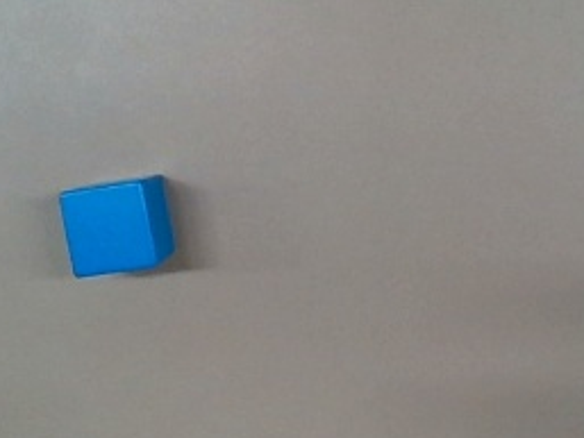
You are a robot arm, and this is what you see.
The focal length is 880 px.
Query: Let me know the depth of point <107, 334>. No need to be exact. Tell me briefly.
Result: Looks like 56 centimeters.
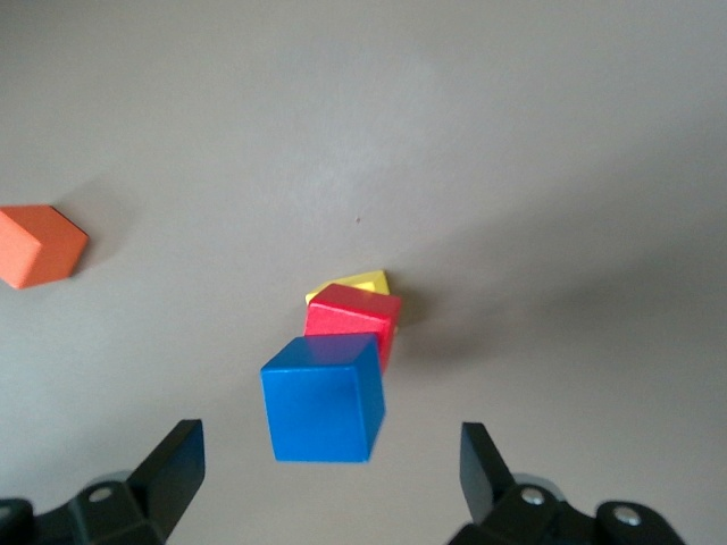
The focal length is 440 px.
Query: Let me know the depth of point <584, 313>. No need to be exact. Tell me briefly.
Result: Looks like 32 centimeters.
